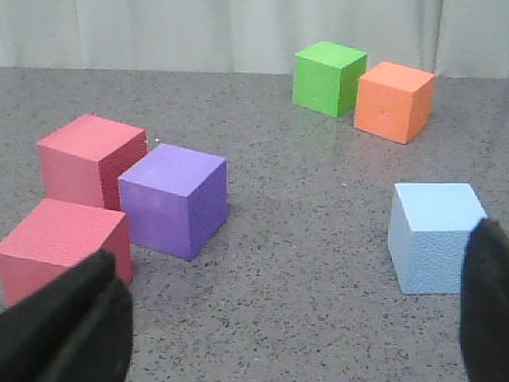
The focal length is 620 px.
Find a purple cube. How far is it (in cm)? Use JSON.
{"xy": [172, 200], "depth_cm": 45.5}
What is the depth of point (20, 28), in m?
0.760
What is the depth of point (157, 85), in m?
0.750
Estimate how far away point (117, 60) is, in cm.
78.1
